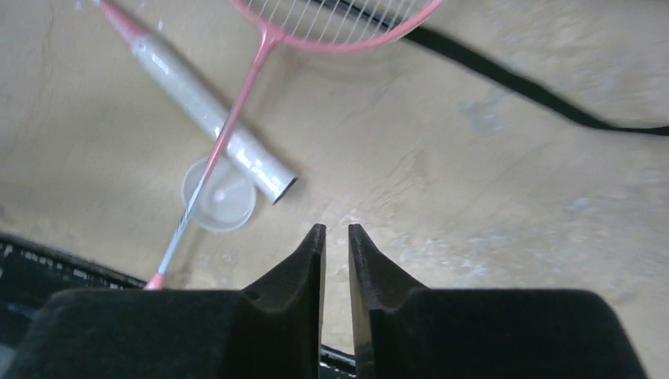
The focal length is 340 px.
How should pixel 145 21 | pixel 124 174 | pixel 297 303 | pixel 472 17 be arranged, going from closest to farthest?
pixel 297 303, pixel 472 17, pixel 145 21, pixel 124 174

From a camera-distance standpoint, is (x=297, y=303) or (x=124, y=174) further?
(x=124, y=174)

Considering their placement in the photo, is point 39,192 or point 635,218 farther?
point 39,192

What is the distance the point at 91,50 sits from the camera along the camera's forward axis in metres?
0.288

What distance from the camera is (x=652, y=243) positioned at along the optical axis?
11.16 inches

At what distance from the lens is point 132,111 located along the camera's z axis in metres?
0.296

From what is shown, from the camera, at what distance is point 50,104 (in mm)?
301

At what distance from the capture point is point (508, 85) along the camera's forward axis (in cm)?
26.6

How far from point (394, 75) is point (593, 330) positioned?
26.5cm

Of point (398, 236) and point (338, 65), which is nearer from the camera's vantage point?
point (338, 65)

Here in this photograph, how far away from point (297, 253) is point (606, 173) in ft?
0.943

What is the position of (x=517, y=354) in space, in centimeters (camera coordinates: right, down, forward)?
(1.6, 1.4, 3.1)

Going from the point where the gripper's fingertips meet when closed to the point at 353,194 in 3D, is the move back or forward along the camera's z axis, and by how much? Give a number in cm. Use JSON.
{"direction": "forward", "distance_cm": 14.6}

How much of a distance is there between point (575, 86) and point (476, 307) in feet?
0.988

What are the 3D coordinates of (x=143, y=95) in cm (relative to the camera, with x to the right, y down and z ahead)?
(-17.0, -8.6, 29.2)

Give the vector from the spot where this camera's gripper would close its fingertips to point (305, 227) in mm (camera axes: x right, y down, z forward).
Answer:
(-30, 13, 156)

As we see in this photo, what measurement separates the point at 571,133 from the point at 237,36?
0.279m

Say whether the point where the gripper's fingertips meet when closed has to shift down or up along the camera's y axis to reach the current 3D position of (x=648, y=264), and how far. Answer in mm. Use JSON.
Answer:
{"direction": "down", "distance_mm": 44}

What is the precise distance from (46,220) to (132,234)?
87 mm

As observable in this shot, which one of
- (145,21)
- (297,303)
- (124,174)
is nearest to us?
(297,303)

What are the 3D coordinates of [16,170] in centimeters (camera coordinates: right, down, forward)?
(-30.4, -2.3, 31.8)

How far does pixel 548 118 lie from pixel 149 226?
359 millimetres

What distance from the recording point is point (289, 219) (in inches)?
12.05

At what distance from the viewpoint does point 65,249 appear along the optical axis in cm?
33.1

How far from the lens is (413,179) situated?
0.289 metres

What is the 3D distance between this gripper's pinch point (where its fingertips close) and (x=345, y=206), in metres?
0.150

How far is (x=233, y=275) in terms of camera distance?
0.323 m
